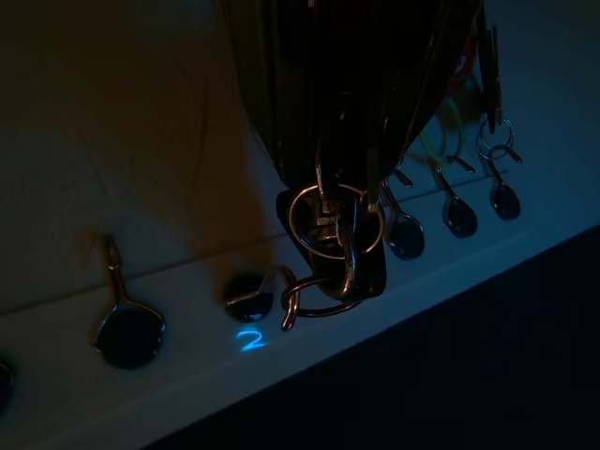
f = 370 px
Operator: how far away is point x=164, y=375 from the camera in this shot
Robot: 124 mm
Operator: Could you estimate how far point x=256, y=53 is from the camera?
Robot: 67 mm
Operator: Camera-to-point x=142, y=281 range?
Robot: 125 mm
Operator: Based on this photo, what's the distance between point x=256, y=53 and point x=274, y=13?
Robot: 8 mm
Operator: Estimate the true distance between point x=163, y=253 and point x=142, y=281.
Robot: 12 mm
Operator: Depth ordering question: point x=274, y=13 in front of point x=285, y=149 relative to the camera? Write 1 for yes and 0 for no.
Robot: 1
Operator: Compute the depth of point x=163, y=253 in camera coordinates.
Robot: 130 mm
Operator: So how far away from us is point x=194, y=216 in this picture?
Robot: 138 mm
